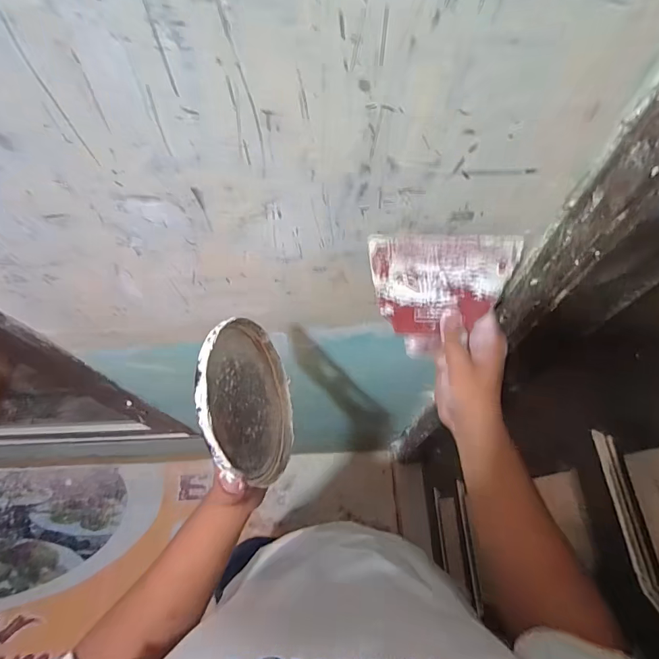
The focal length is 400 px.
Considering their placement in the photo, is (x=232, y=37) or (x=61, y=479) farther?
(x=61, y=479)

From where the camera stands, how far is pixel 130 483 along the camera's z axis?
1.41m

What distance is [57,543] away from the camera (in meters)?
1.32

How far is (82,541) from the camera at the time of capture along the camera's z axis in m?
1.34

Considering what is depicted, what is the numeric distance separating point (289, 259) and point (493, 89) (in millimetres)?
217

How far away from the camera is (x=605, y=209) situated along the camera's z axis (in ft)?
0.94

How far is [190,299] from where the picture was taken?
0.44 m

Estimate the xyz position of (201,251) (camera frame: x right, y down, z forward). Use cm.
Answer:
(-11.9, -7.3, 37.1)

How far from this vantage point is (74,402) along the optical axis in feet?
4.88

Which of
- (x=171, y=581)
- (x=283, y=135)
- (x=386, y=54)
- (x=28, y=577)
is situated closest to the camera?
(x=386, y=54)

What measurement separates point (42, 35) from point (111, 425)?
4.621 feet

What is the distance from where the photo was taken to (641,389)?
38.0 centimetres

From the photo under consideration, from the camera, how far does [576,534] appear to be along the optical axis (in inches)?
19.17

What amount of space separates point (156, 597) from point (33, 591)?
136.2cm

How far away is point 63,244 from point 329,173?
0.25 meters

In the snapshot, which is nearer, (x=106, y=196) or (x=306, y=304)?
(x=106, y=196)

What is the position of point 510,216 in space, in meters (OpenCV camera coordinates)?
(0.153, -0.096, 0.338)

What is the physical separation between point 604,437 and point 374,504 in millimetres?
1082

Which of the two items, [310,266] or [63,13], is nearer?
[63,13]

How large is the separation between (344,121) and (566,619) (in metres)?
0.43

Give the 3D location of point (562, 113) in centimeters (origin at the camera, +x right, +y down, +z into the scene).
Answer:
(14.8, -13.7, 25.3)

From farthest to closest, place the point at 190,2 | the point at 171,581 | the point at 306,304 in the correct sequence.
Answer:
the point at 306,304 > the point at 171,581 > the point at 190,2

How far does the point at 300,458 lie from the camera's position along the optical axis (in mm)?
1398
